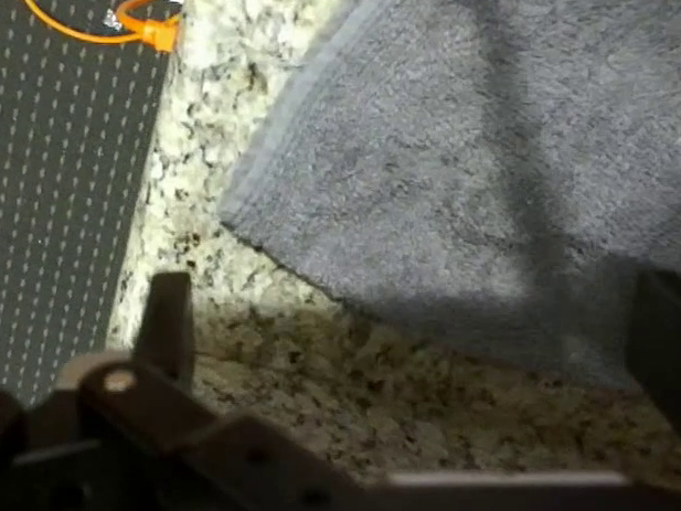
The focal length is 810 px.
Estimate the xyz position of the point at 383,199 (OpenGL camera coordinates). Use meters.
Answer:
(0.016, 0.021, -0.305)

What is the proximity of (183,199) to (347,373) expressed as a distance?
108 millimetres

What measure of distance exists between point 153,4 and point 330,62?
0.875 meters

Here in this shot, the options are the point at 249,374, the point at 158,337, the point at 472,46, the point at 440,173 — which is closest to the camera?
the point at 158,337

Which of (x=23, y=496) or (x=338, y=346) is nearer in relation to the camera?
(x=23, y=496)

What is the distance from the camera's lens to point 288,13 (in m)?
0.285

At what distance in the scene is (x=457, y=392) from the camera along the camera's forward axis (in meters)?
0.369

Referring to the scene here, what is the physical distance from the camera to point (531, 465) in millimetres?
355

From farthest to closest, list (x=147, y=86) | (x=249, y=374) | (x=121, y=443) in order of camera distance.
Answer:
1. (x=147, y=86)
2. (x=249, y=374)
3. (x=121, y=443)

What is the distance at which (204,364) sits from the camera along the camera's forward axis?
34.2 cm

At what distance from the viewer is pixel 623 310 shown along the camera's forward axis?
0.319 meters

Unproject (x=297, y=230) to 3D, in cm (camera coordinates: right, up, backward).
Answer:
(-1.6, 0.9, -29.5)

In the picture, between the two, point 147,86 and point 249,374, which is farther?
point 147,86

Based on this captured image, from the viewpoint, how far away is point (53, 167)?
1.167 m

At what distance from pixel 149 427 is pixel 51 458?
0.016m

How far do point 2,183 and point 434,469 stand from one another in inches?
40.23

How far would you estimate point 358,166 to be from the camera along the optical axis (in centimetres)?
29.7

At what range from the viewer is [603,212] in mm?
306

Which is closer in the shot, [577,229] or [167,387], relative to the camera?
[167,387]

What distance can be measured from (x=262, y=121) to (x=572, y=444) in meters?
0.206

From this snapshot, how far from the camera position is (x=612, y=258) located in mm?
313

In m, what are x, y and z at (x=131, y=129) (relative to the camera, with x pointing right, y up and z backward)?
(-0.305, 0.184, -1.152)

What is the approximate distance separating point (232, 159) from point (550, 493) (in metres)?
0.228
